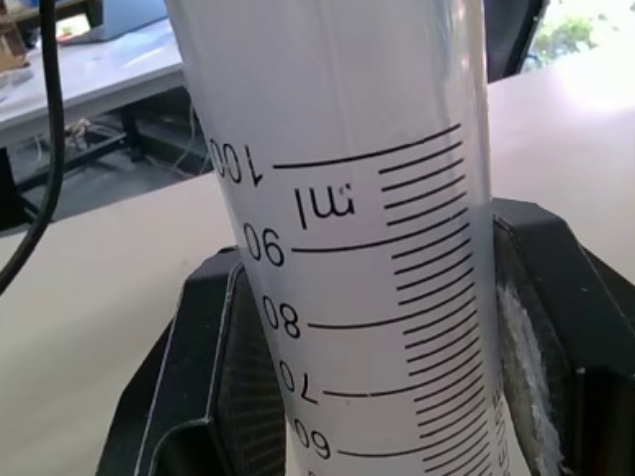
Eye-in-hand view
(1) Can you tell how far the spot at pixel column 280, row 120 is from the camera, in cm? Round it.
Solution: 7
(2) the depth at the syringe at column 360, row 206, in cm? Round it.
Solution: 7
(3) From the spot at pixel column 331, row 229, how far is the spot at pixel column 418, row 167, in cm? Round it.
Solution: 1
